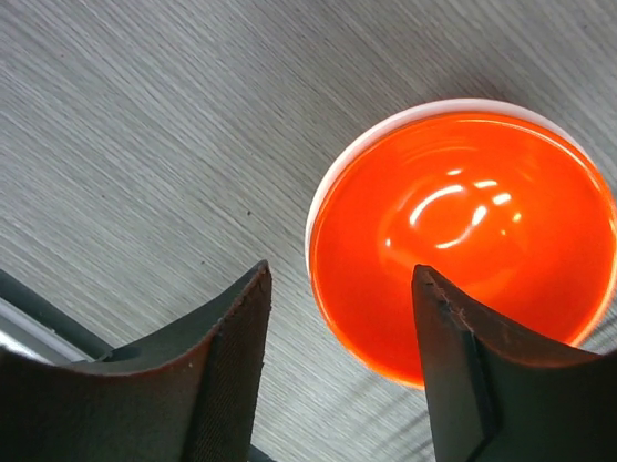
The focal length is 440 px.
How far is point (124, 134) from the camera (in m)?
0.214
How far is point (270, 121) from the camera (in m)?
0.208
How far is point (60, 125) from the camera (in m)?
0.214
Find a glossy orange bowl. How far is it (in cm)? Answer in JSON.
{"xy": [471, 188], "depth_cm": 19.0}
